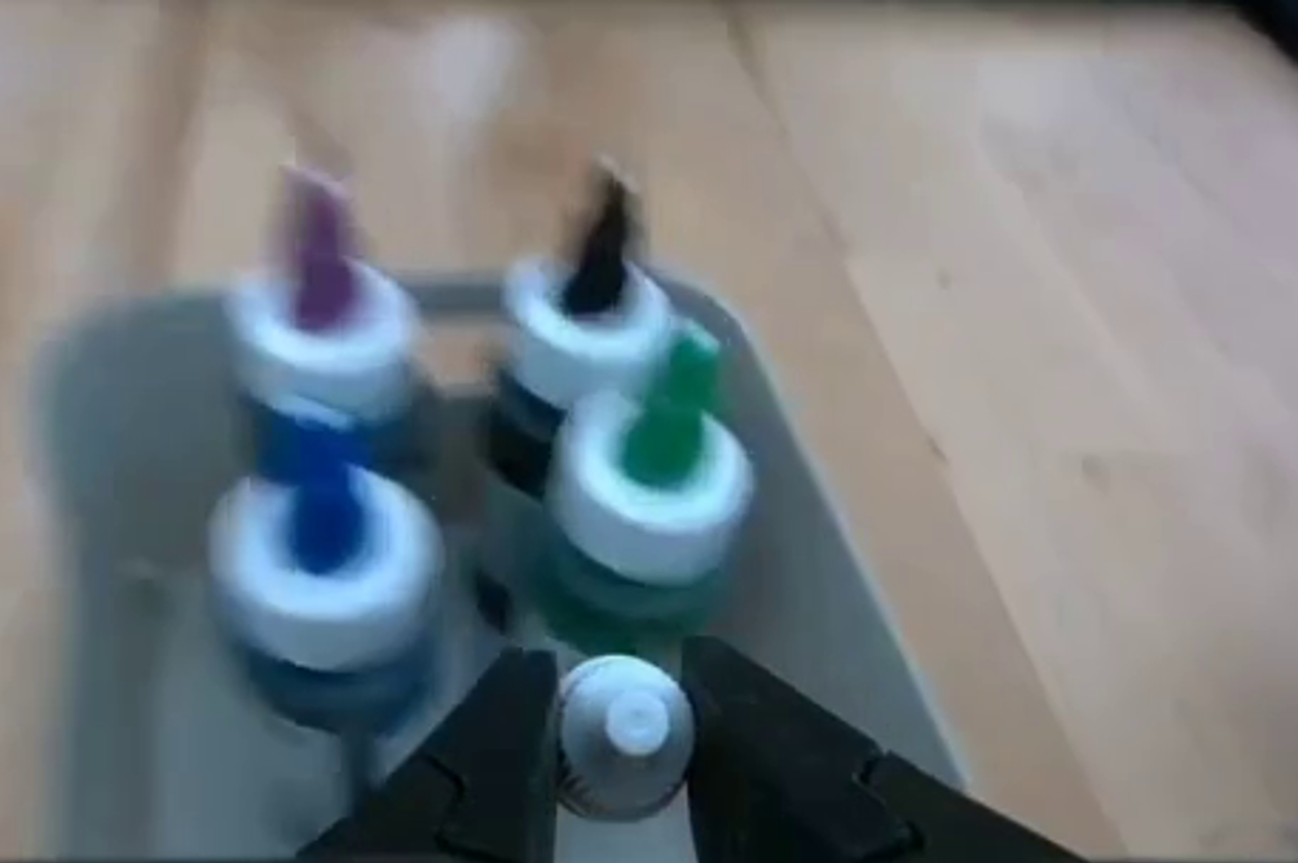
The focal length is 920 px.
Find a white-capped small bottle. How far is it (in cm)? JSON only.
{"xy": [325, 313], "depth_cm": 14.5}
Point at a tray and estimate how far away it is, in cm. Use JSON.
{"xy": [191, 779], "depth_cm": 20.0}
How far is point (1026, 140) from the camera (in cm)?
39.8
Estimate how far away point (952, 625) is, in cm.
24.8
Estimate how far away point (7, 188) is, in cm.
31.3
